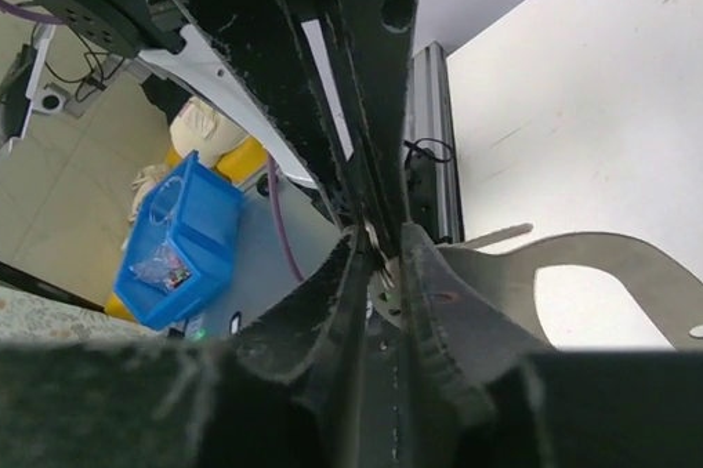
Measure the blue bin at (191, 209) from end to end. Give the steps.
True size ≈ 25.5 cm
Opposite edges: (156, 328), (209, 171)
Apparent size = √((209 − 156)² + (328 − 171)²) = 166 px
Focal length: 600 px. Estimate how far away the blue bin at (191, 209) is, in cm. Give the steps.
Distance from the camera = focal length × true size ÷ apparent size = 600 × 25.5 ÷ 166 = 92.2 cm
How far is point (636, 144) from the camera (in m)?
0.48
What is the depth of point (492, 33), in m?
0.74
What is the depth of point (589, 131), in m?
0.53
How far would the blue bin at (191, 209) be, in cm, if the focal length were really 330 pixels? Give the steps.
Distance from the camera = focal length × true size ÷ apparent size = 330 × 25.5 ÷ 166 = 50.7 cm
